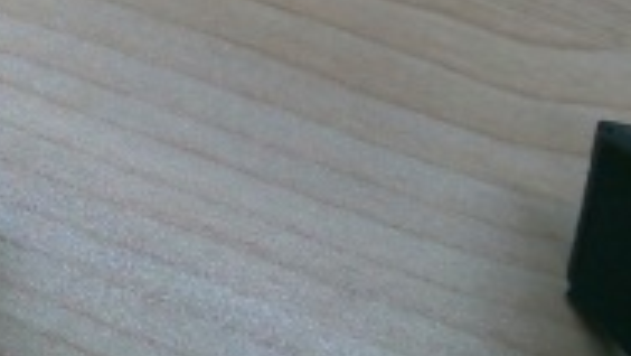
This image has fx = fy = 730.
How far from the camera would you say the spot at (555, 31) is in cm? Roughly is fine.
13cm
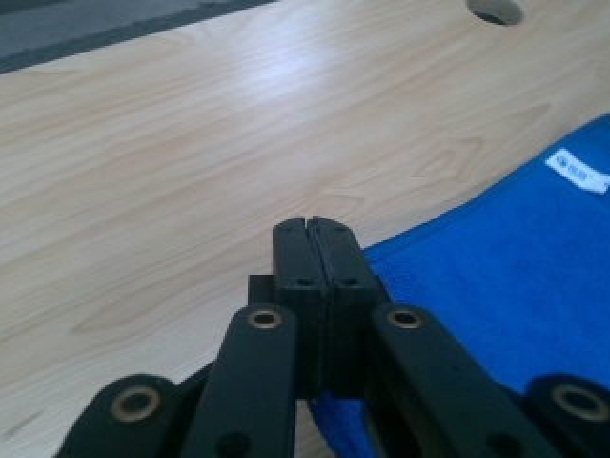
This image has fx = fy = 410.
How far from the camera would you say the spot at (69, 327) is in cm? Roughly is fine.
17cm
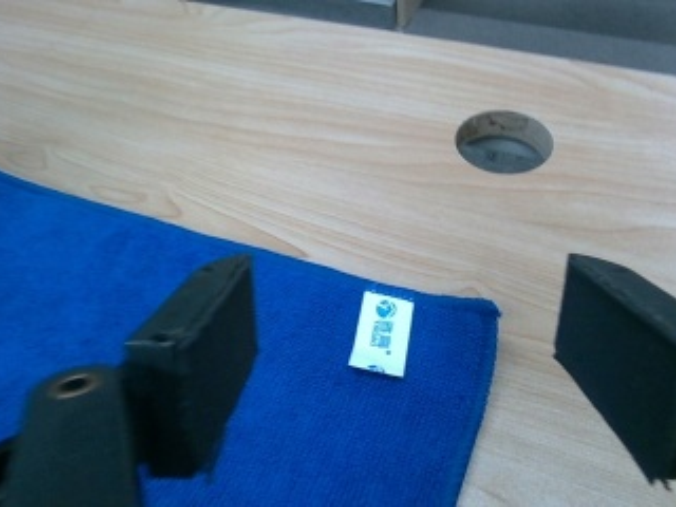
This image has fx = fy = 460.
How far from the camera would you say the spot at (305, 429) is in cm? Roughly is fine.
16cm
